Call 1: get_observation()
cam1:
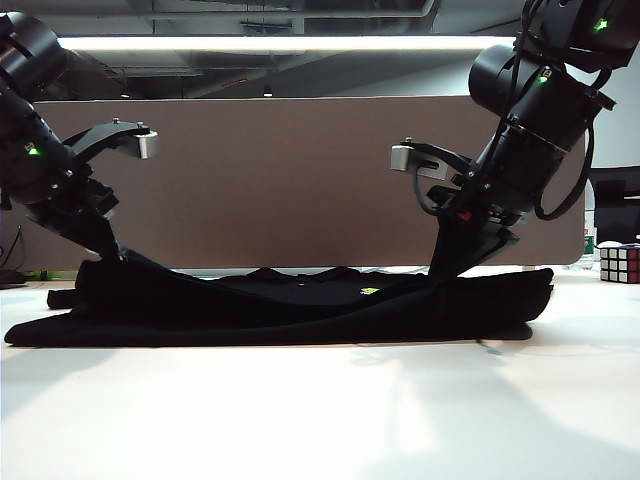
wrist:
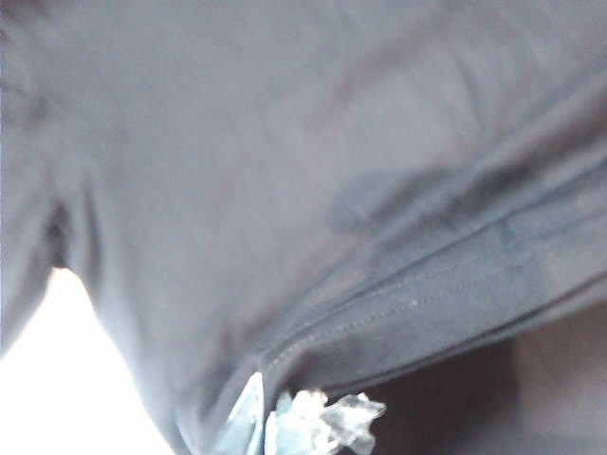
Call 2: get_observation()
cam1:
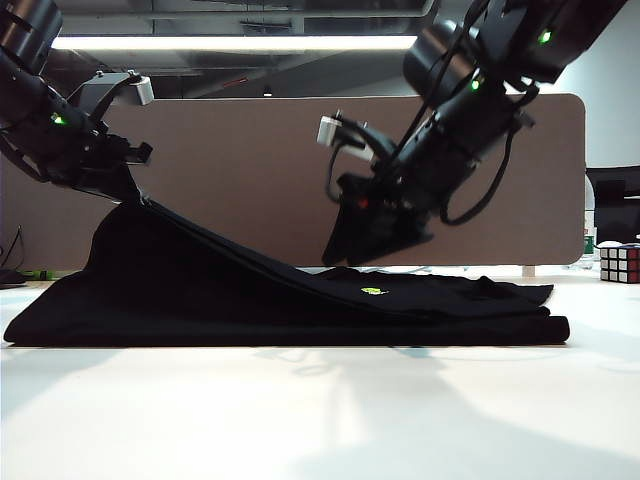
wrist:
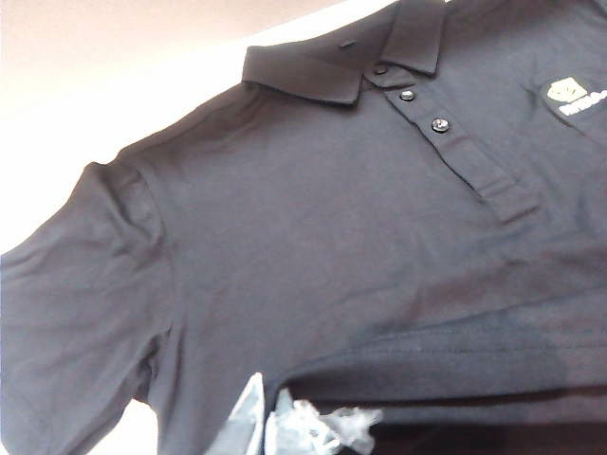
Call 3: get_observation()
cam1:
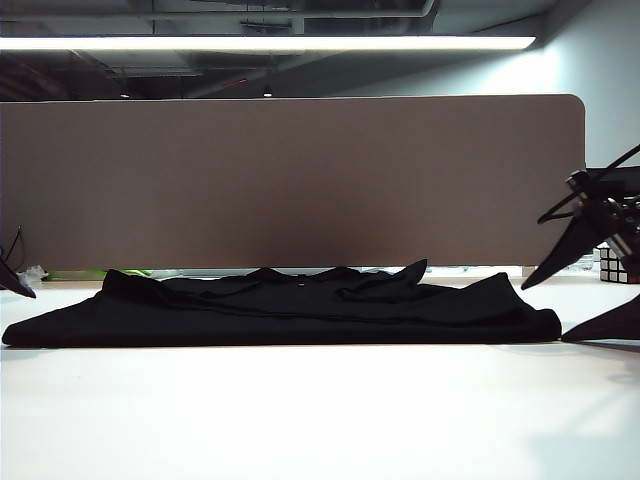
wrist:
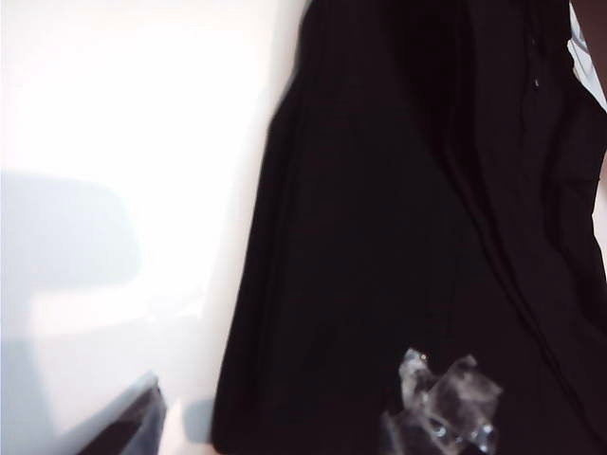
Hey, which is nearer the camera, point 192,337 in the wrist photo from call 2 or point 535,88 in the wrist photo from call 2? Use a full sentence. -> Of point 192,337 in the wrist photo from call 2 and point 535,88 in the wrist photo from call 2, the shallower in depth is point 192,337 in the wrist photo from call 2.
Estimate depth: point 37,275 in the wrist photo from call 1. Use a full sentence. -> Point 37,275 in the wrist photo from call 1 appears at a camera distance of 8.5 inches.
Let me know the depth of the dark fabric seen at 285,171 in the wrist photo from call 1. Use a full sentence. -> Measured from the camera, the dark fabric seen at 285,171 in the wrist photo from call 1 is 7.9 inches away.
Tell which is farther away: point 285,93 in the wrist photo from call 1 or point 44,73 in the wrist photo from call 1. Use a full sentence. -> Given point 285,93 in the wrist photo from call 1 and point 44,73 in the wrist photo from call 1, the farther one from the lens is point 44,73 in the wrist photo from call 1.
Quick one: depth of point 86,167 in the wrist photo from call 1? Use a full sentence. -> The depth at point 86,167 in the wrist photo from call 1 is 9.0 inches.
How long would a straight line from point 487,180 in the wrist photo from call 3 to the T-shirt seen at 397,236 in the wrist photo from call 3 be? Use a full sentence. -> A string stretched from point 487,180 in the wrist photo from call 3 to the T-shirt seen at 397,236 in the wrist photo from call 3 would measure 4.0 inches.
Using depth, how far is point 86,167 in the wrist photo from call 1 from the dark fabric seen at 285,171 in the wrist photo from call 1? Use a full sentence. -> The estimated distance from the dark fabric seen at 285,171 in the wrist photo from call 1 to point 86,167 in the wrist photo from call 1 is 4.3 inches.
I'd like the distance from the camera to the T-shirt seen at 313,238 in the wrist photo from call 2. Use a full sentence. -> From where the picture was taken, the T-shirt seen at 313,238 in the wrist photo from call 2 is about 11.2 inches away.
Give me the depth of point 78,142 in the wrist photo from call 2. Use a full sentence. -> Point 78,142 in the wrist photo from call 2 is at a depth of 15.1 inches.
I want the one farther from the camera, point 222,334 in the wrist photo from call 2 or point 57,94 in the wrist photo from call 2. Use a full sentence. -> Ranking point 222,334 in the wrist photo from call 2 and point 57,94 in the wrist photo from call 2 by depth, the farther comes out as point 57,94 in the wrist photo from call 2.
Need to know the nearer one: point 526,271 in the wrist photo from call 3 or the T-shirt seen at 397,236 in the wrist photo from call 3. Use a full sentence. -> When point 526,271 in the wrist photo from call 3 and the T-shirt seen at 397,236 in the wrist photo from call 3 are compared by distance to the camera, the closer is the T-shirt seen at 397,236 in the wrist photo from call 3.
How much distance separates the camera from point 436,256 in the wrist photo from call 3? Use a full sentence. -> Point 436,256 in the wrist photo from call 3 sits 8.7 inches from the camera.
